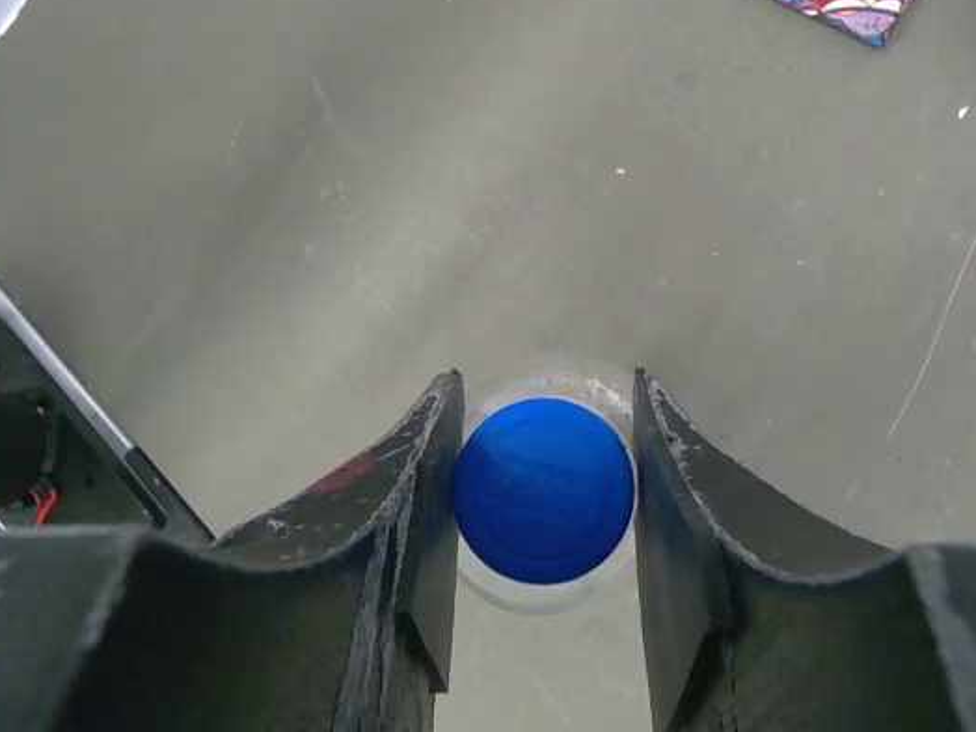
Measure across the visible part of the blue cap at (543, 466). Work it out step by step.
Physical size ≈ 3.0 cm
Edges: (543, 399), (543, 583)
Size in the image = 583 − 399 = 184 px
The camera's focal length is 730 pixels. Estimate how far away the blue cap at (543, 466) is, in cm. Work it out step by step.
Depth = focal length × physical size / size in the image = 730 × 3.0 / 184 = 11.9 cm
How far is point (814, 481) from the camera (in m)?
0.322
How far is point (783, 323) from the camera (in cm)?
33.7
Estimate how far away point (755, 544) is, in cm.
7.0
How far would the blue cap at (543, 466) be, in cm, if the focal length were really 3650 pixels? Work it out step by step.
Depth = focal length × physical size / size in the image = 3650 × 3.0 / 184 = 59.5 cm
